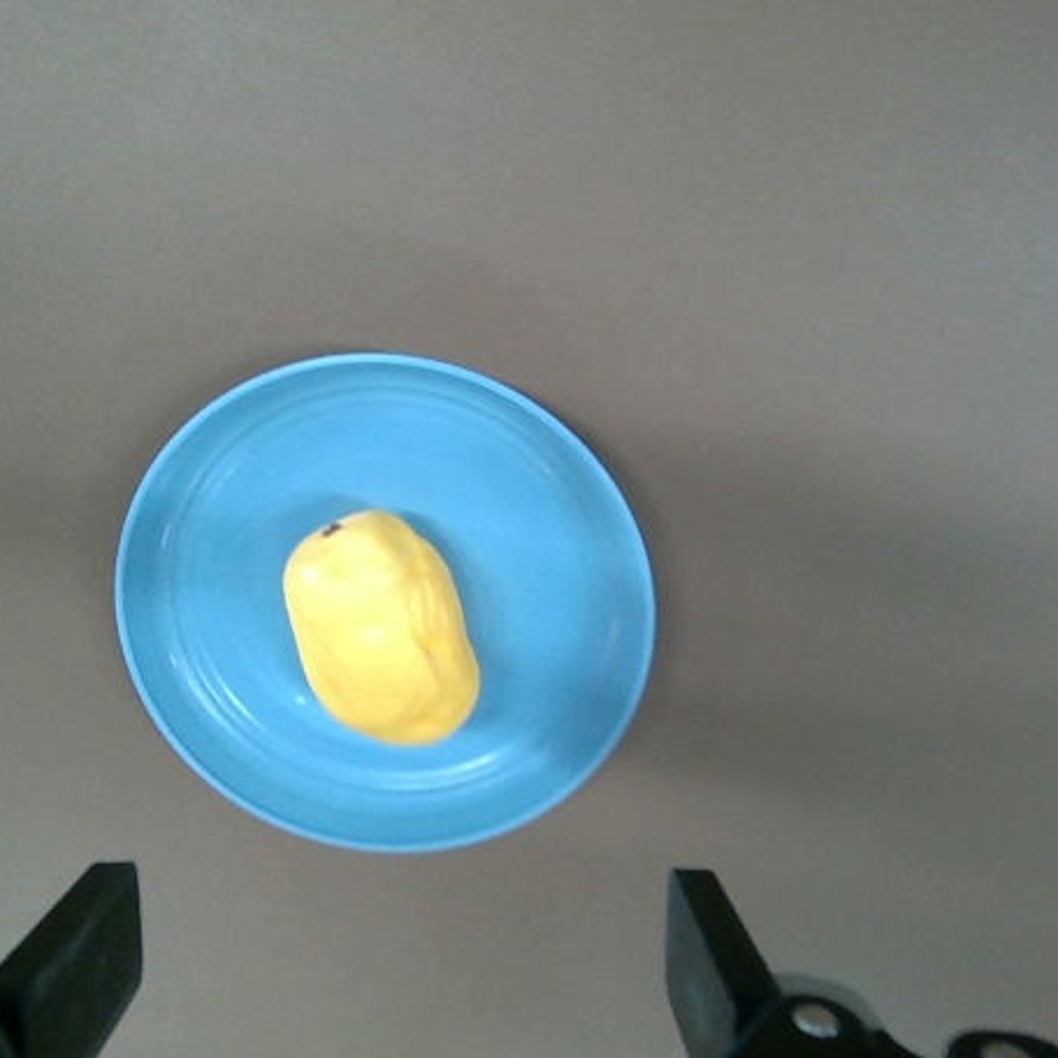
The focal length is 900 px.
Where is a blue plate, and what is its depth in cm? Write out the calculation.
Pixel: (314, 441)
Edges: (117, 602), (653, 602)
Size in pixels = 653 - 117 = 536 px
Physical size ≈ 19.8 cm
Depth = focal length × physical size / size in pixels = 900 × 19.8 / 536 = 33.2 cm
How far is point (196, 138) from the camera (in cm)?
30.2
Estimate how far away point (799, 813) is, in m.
0.374
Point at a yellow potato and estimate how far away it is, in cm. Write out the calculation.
Pixel: (370, 590)
Edges: (348, 518), (412, 743)
Size in pixels = √((412 - 348)² + (743 - 518)²) = 234 px
Physical size ≈ 8.4 cm
Depth = focal length × physical size / size in pixels = 900 × 8.4 / 234 = 32.3 cm
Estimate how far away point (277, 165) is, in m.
0.304
